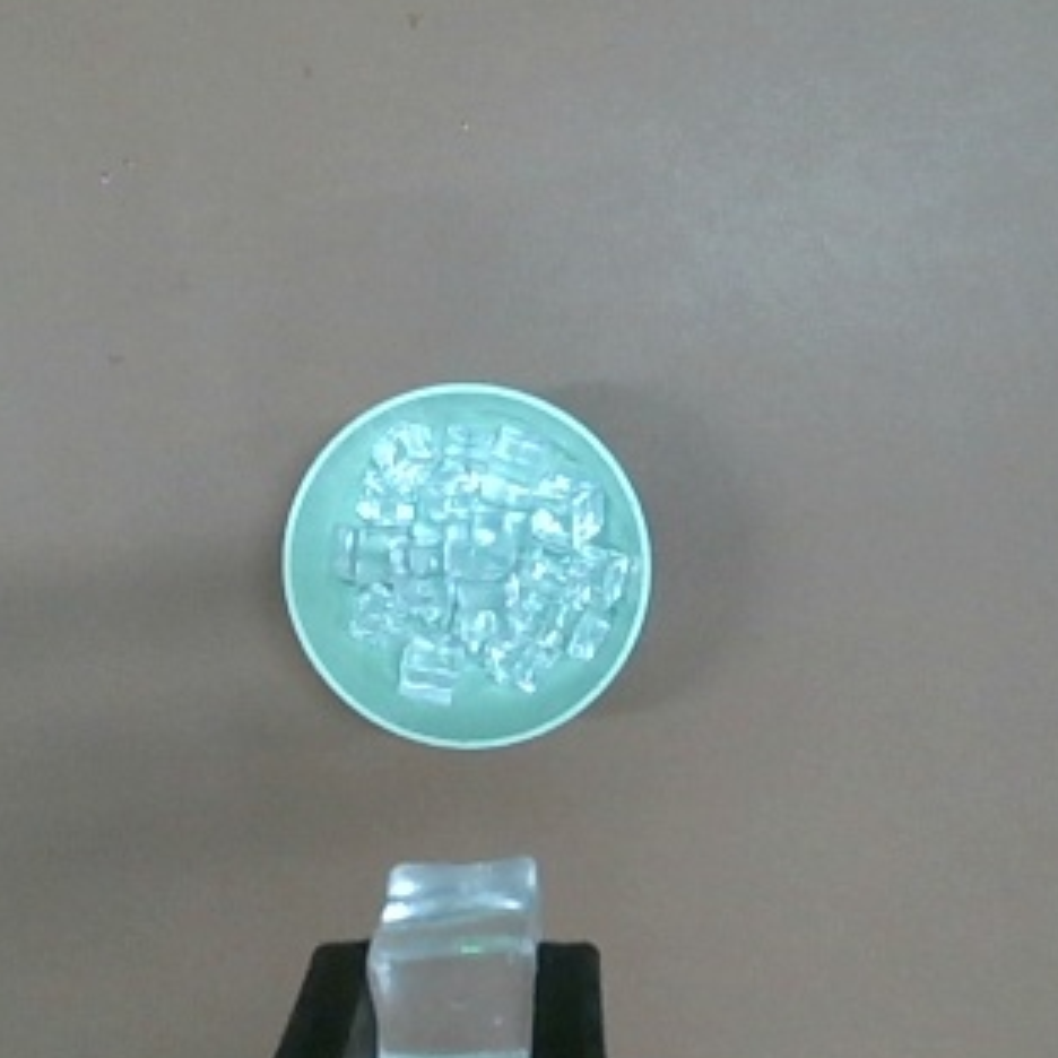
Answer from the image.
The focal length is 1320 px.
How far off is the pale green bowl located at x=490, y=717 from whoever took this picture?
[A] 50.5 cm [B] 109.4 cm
A
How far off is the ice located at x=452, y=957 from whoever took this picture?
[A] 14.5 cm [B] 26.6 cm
A
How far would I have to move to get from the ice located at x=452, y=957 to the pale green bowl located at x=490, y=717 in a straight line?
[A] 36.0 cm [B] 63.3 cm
A
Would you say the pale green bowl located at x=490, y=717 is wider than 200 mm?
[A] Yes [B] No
B
